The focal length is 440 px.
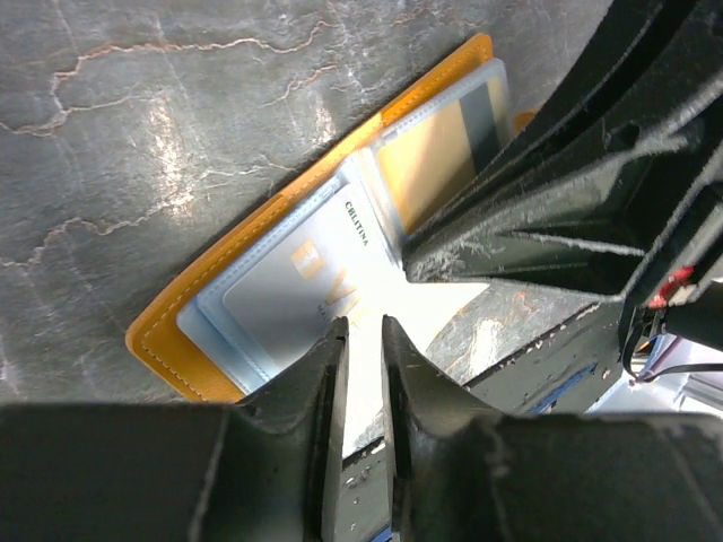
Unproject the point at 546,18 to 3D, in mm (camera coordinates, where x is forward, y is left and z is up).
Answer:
(192, -78, 111)

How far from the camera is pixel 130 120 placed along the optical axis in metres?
0.101

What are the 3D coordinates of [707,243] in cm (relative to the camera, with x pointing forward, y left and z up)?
(13.9, -10.7, 0.9)

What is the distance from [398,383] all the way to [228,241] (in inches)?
2.48

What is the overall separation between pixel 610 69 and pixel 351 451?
17.2cm

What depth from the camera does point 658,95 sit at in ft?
0.380

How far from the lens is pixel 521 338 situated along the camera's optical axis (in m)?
0.271

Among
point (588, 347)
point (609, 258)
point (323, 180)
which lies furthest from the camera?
point (588, 347)

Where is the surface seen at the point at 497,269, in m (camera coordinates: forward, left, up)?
(0.164, -0.048, 0.001)

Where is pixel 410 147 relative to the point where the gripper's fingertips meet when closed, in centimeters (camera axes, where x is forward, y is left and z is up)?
(0.1, -1.6, 6.2)

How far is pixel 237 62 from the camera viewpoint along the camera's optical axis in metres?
0.113

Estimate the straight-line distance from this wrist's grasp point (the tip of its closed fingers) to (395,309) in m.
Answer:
0.028

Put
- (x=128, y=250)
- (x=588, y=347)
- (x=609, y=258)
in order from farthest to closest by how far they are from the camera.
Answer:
(x=588, y=347) > (x=609, y=258) > (x=128, y=250)

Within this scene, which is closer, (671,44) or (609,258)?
(671,44)

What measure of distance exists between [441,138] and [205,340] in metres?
0.103

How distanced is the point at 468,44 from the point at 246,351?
0.131 metres

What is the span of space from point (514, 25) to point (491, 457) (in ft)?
0.633

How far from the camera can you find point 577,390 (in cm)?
36.0

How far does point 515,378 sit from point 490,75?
0.191 metres

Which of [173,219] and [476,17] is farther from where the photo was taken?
[476,17]

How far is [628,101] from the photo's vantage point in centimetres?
12.3

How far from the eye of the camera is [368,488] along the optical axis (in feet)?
0.687

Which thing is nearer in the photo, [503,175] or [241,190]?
[241,190]

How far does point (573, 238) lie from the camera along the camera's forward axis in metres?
0.149

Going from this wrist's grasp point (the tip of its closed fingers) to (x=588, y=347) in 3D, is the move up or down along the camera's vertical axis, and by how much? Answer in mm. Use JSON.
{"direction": "down", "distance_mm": 40}

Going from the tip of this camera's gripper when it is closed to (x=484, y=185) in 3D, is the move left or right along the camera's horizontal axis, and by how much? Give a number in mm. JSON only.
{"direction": "right", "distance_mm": 41}

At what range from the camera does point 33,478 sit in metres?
0.030
